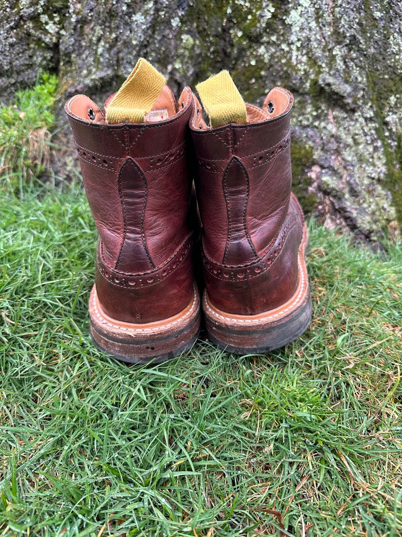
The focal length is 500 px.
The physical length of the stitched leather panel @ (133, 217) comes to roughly 0.077 m.
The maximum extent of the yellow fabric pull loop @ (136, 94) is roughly 0.044 m.
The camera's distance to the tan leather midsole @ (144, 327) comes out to 0.372 m.
